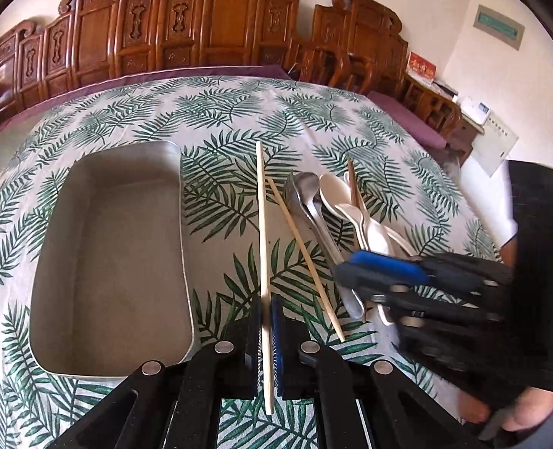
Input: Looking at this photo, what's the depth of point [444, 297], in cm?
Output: Approximately 22 centimetres.
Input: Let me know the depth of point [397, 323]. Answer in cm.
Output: Approximately 10 centimetres.
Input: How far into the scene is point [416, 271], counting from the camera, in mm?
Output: Approximately 136 millimetres.
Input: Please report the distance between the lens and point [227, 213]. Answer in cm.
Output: Approximately 23 centimetres.
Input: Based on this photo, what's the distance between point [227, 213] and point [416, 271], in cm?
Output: Approximately 18 centimetres.
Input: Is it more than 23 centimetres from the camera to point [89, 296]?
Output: No.
